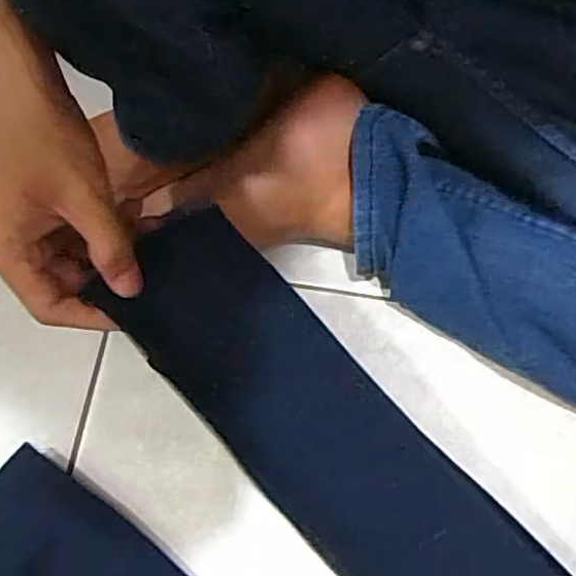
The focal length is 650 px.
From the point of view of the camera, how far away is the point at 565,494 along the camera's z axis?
416 mm

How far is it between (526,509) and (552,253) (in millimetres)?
167

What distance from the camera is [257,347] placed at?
35.9 centimetres

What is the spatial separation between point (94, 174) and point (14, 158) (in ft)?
0.120

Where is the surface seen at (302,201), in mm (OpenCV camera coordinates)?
(10, -57, 437)

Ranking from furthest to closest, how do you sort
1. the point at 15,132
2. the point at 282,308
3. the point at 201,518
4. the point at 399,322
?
1. the point at 399,322
2. the point at 201,518
3. the point at 282,308
4. the point at 15,132

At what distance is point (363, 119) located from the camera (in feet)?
1.395

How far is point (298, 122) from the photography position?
427 mm

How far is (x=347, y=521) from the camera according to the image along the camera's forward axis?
13.63 inches

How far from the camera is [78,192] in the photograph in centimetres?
32.3

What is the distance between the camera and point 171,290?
35.8cm

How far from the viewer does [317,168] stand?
43.4 centimetres

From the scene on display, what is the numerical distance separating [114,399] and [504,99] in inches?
12.16

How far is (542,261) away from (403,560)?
0.645 feet

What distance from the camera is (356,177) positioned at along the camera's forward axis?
0.423 metres

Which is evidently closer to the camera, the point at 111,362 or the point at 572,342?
the point at 572,342

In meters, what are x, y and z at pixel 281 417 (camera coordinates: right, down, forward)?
(-0.003, 0.072, 0.354)

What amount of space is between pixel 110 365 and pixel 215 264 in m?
0.131

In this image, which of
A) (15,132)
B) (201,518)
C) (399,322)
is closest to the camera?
(15,132)

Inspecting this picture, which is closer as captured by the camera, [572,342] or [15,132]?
[15,132]

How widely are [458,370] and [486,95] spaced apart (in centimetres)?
18.1

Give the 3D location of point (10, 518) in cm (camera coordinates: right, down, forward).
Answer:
(-17.3, 14.5, 40.3)

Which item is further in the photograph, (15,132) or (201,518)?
(201,518)
